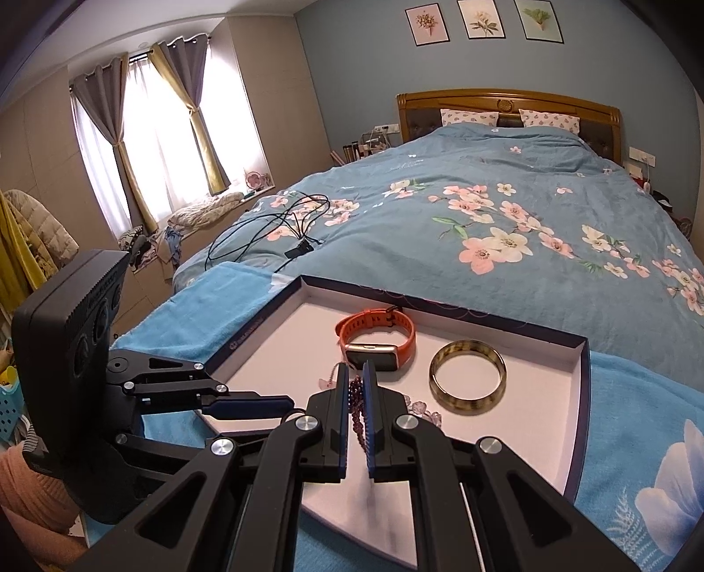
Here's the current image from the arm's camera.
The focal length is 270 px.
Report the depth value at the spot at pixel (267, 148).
2.061 meters.
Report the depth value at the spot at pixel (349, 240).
0.526 meters.
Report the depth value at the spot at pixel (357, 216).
0.690 meters.
